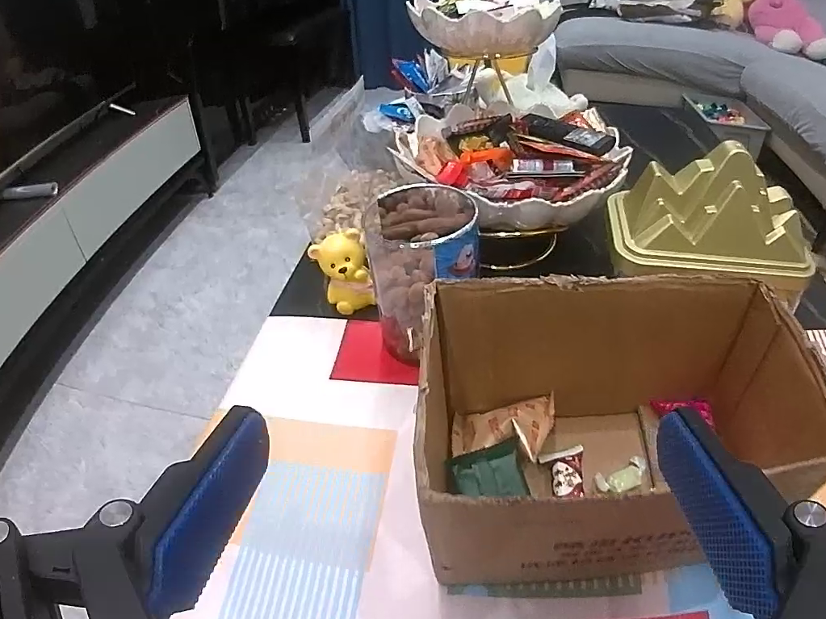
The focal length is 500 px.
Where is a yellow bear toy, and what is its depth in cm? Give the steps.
Position in the image: (340, 257)
Endpoints: (330, 234), (362, 308)
Span in pixels = √((362 - 330)² + (308 - 234)²) = 81 px
Real span ≈ 8.6 cm
Depth = focal length × real span / span in pixels = 500 × 8.6 / 81 = 53.1 cm
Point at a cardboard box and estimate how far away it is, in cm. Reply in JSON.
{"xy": [610, 348], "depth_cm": 34.2}
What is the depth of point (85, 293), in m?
1.118
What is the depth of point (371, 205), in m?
0.427
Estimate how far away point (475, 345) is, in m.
0.340
